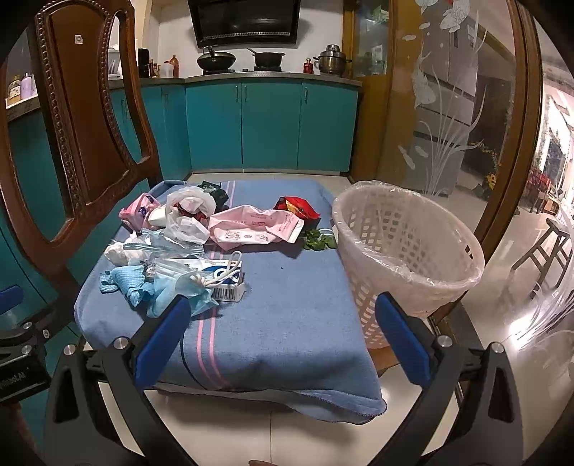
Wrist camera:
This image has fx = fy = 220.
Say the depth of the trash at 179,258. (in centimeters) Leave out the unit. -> 23.6
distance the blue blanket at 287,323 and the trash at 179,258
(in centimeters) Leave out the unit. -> 14.2
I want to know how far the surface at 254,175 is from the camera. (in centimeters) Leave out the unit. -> 161.3
